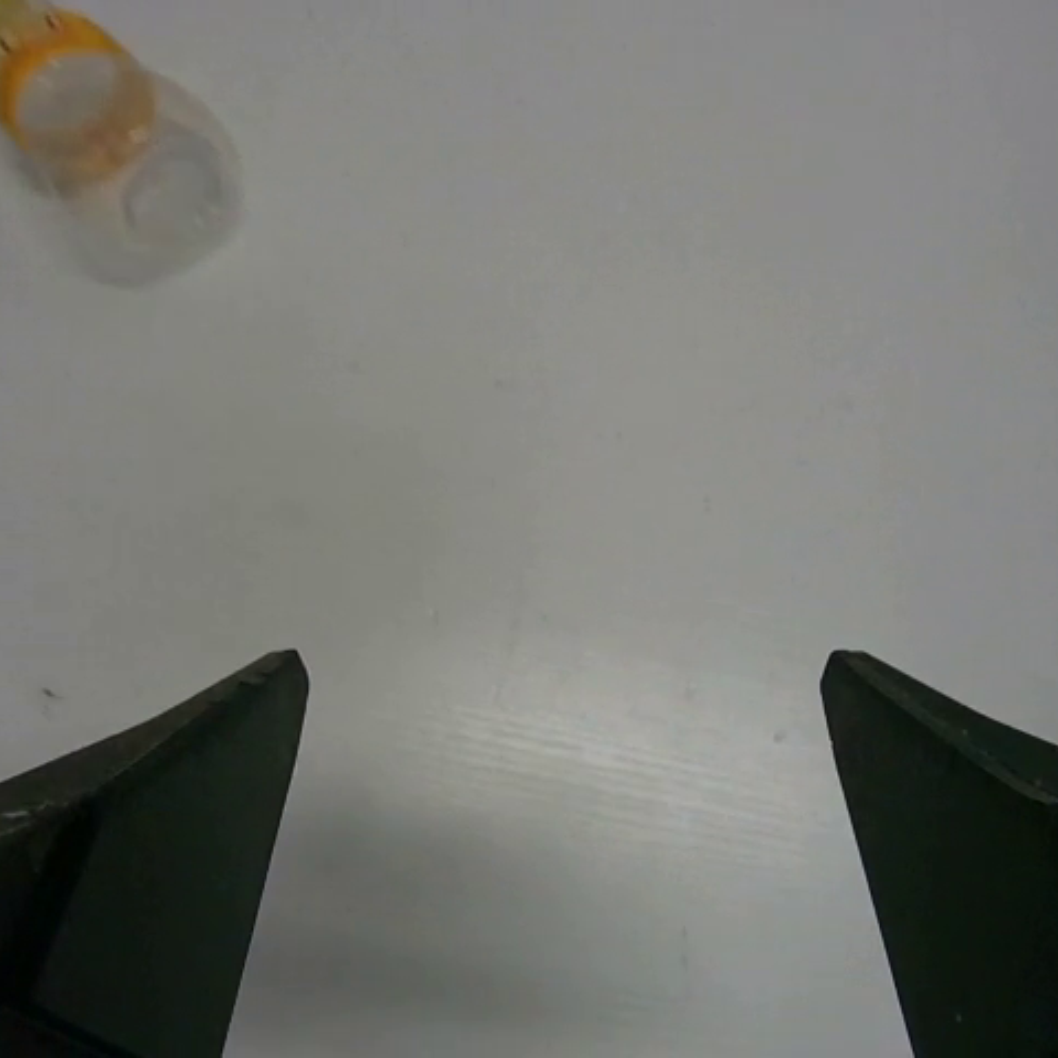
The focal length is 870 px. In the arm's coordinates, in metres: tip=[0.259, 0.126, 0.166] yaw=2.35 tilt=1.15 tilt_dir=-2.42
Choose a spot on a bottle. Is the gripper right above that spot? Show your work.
Bottle: pixel (137, 164)
Spot straight below the gripper: (512, 748)
Error right in the image ≈ -0.164 m
Error up in the image ≈ 0.245 m
Image right, in the arm's axes = (cos(yaw), sin(yaw)) = (cos(2.35), sin(2.35)) = (-0.703, 0.711)
Image up, in the arm's axes = (-sin(yaw), cos(yaw)) = (-0.711, -0.703)
Move = error right × image right + error up × image up = -0.164 × (-0.703, 0.711) + 0.245 × (-0.711, -0.703) = (-0.059, -0.289) m
Goal = tip + move = (0.259, 0.126) + (-0.059, -0.289) = (0.200, -0.163) m
Distance to move = √((-0.059)² + (-0.289)²) = 0.295 m
Lined up (within 0.02 m)? 0.295 ≥ 0.02, so no
